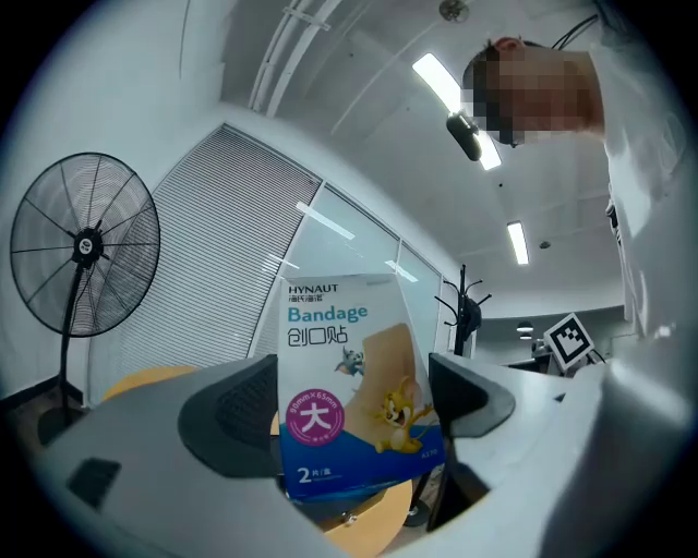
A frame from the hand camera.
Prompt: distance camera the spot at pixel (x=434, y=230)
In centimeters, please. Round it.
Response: 260 cm

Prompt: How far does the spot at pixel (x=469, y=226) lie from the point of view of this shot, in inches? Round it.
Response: 100 in

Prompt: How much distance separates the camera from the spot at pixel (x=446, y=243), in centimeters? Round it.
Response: 281 cm

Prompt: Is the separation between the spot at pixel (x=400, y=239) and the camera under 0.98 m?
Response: No

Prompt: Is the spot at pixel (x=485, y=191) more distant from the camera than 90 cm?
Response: Yes

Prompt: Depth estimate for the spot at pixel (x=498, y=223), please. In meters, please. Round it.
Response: 2.30 m

